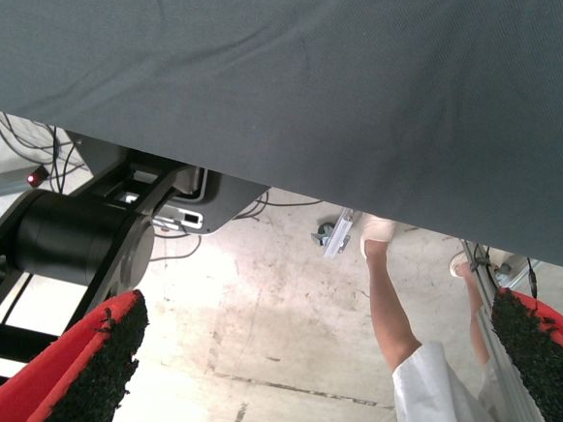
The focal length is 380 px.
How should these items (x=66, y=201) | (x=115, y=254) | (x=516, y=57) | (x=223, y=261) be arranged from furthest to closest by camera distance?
(x=223, y=261), (x=66, y=201), (x=115, y=254), (x=516, y=57)

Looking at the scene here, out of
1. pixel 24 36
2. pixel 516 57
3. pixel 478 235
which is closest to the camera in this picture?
pixel 516 57

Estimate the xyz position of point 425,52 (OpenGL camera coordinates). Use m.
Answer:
(0.072, 0.079, -0.185)

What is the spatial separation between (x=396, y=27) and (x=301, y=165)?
3.66 inches

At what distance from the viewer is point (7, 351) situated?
15.69 inches

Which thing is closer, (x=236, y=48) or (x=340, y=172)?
(x=236, y=48)

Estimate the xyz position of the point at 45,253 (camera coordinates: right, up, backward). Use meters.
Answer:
(-0.312, -0.056, -0.493)

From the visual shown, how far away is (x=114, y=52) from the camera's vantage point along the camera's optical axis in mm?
203

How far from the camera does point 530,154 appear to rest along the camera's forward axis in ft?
0.698

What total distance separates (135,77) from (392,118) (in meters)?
0.146

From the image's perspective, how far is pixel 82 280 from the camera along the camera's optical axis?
508mm

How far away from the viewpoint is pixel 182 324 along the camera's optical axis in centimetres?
189.2

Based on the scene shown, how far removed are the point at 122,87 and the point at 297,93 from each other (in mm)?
100

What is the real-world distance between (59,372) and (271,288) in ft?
5.250

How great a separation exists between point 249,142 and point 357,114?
66 millimetres

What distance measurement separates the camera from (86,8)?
190 mm

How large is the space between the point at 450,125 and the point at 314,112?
0.251 ft

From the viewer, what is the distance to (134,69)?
0.680 ft

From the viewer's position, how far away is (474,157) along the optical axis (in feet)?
0.717

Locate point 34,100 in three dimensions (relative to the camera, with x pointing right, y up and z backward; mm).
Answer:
(-149, 67, -226)

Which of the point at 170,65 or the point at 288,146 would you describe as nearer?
the point at 170,65

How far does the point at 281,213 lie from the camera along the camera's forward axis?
1.361 meters

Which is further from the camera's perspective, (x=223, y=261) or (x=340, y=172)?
(x=223, y=261)
